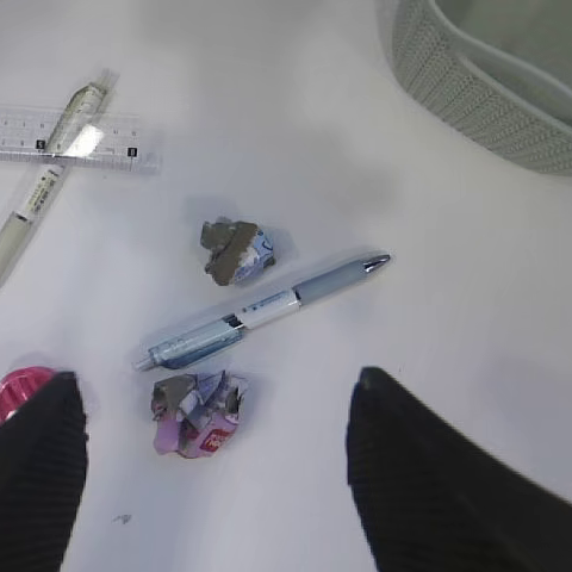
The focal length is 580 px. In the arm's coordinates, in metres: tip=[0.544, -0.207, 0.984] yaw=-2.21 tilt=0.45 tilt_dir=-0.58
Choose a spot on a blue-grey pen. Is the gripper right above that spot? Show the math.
Blue-grey pen: at (193, 346)
Spot straight below the gripper: (215, 319)
Offset right in the image ≈ -0.011 m
Offset up in the image ≈ -0.015 m
Image right, in the arm's axes = (cos(yaw), sin(yaw)) = (cos(-2.21), sin(-2.21)) = (-0.597, -0.803)
Image up, in the arm's axes = (-sin(yaw), cos(yaw)) = (0.803, -0.597)
Move = offset right * image right + offset up * image up = -0.011 * (-0.597, -0.803) + (-0.015) * (0.803, -0.597) = (-0.005, 0.018) m
New position = tip + move = (0.544, -0.207) + (-0.005, 0.018) = (0.539, -0.189) m
Length of the move = sqrt((-0.005)^2 + 0.018^2) = 0.019 m
Lined up (within 0.02 m)? 0.019 < 0.02, so yes
